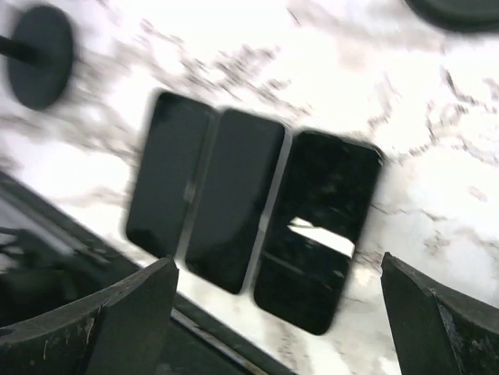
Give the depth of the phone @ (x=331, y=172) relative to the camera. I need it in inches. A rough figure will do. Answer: 10 in
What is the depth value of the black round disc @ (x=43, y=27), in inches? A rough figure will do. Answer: 14 in
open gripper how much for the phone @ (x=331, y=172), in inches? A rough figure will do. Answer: 3 in
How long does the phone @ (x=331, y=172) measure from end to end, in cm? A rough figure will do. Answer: 14 cm
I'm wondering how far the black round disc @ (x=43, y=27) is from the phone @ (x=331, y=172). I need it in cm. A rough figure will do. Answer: 35 cm
